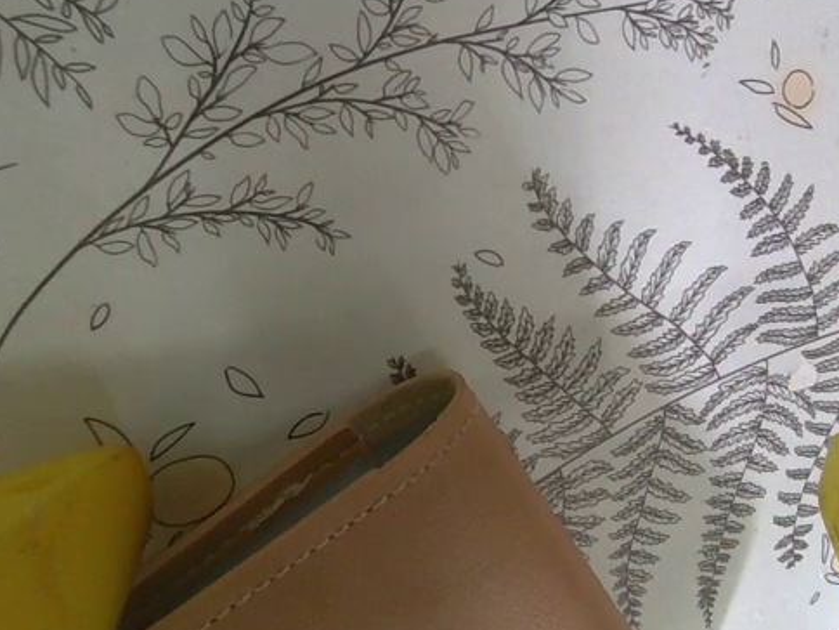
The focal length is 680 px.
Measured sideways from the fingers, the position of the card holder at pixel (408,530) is 1.0cm left.
